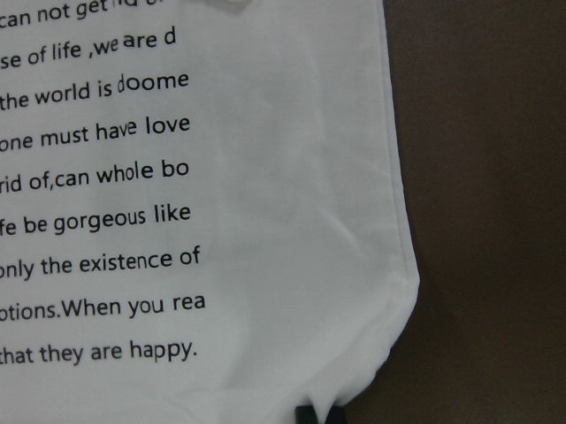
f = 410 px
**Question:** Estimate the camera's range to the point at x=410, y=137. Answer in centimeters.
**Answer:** Approximately 19.6 centimeters.

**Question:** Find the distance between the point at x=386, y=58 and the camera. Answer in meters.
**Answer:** 0.196 meters.

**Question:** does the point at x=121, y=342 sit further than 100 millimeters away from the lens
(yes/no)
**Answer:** Yes

